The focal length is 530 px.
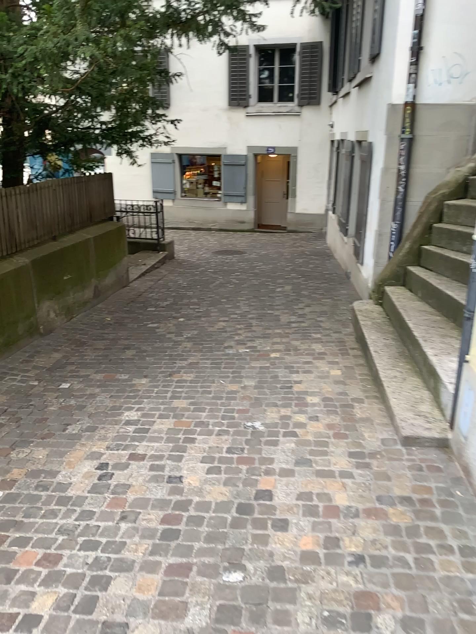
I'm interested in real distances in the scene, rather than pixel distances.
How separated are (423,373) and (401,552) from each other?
167 cm

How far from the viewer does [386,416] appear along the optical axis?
11.0 ft

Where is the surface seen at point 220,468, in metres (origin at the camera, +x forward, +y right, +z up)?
(2.83, -0.09, -0.85)

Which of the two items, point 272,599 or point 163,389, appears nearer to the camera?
point 272,599

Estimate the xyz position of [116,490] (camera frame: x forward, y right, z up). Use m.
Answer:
(2.66, -0.61, -0.91)

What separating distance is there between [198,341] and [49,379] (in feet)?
4.63

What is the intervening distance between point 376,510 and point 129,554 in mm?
1123

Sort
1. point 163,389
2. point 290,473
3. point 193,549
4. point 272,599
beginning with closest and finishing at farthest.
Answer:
1. point 272,599
2. point 193,549
3. point 290,473
4. point 163,389

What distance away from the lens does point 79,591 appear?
2021mm

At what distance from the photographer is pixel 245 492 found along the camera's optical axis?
261 centimetres

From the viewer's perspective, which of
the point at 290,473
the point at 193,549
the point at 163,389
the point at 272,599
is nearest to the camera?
the point at 272,599

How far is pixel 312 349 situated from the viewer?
4.68 metres

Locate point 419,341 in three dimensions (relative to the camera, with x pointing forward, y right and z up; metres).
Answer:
(3.81, 1.32, -0.23)

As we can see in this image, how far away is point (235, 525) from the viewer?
2371 millimetres

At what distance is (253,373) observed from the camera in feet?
13.6

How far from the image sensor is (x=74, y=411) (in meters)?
3.58

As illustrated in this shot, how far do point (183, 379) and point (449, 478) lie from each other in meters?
2.09

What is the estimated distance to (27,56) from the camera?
2.96m

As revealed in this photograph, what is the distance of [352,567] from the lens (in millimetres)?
2086

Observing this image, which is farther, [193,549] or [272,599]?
[193,549]

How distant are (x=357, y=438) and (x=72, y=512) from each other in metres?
1.61

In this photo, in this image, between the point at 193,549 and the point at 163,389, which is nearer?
the point at 193,549

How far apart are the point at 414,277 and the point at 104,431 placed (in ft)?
9.98
